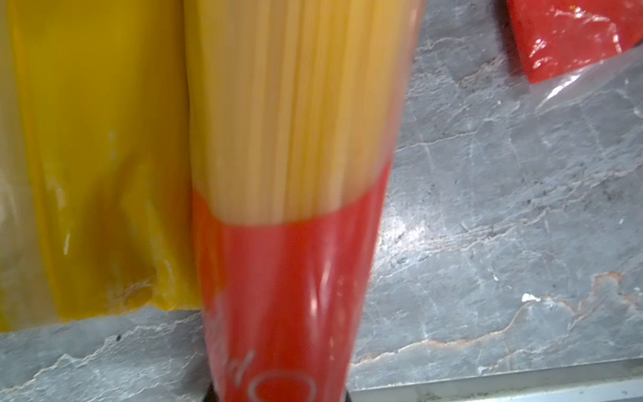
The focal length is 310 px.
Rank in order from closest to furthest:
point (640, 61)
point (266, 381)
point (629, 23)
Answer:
point (266, 381) → point (629, 23) → point (640, 61)

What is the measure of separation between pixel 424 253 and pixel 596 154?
0.081 metres

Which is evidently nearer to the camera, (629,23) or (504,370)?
(629,23)

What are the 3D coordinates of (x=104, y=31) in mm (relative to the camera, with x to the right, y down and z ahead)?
(-56, -41, 69)

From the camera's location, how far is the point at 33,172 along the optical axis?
72 millimetres

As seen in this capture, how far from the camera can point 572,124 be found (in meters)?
0.138

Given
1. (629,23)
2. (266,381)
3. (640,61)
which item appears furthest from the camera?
(640,61)

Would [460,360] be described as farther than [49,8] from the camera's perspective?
Yes

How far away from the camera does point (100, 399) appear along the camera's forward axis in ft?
0.388

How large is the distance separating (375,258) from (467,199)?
0.043 meters

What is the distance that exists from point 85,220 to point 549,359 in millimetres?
197

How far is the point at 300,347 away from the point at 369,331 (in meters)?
0.081

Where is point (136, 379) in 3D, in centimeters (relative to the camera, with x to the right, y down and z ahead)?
(-7.5, 6.7, 12.0)

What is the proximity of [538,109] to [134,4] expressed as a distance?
5.79 inches

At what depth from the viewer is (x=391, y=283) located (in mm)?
136

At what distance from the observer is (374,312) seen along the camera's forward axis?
0.137m

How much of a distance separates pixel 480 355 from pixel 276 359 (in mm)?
124

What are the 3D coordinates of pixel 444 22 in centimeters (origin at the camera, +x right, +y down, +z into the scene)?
(4.4, -6.2, 11.7)

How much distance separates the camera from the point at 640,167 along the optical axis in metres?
0.150

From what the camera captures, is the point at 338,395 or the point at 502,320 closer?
the point at 338,395

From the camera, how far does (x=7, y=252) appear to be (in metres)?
0.074

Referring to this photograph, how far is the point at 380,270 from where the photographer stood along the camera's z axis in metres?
0.133

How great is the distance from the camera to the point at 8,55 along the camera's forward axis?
0.064 metres
